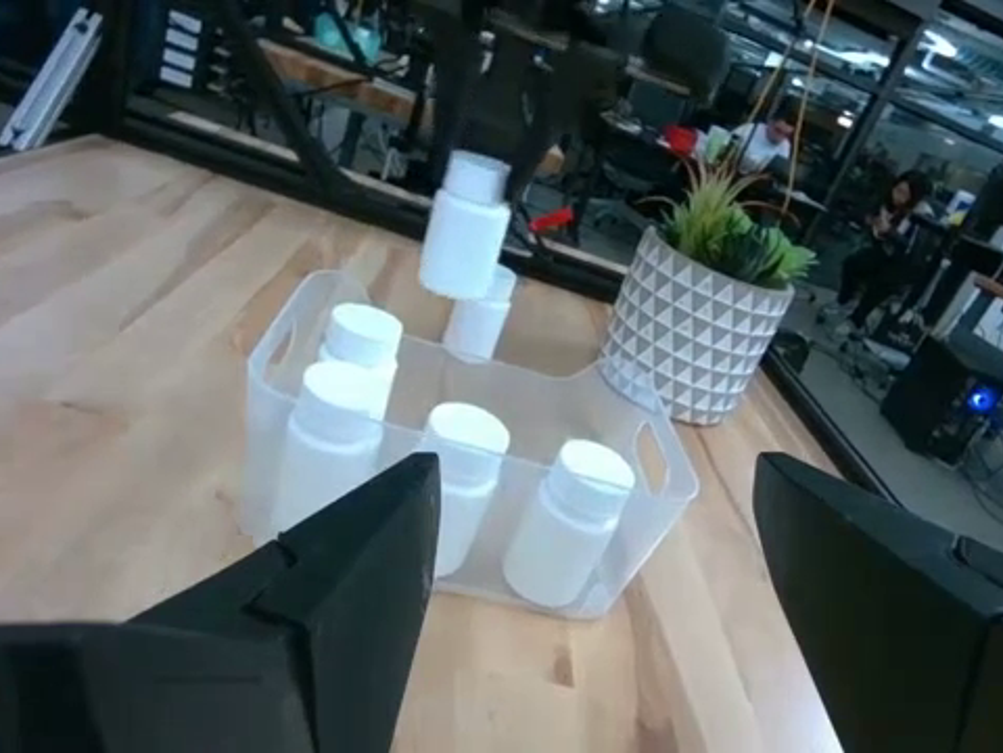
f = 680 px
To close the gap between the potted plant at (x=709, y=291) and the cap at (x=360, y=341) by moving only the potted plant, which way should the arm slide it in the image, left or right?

Left

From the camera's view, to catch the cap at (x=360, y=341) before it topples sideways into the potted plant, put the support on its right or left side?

Right

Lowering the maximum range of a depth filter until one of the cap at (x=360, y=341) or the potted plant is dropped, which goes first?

The potted plant

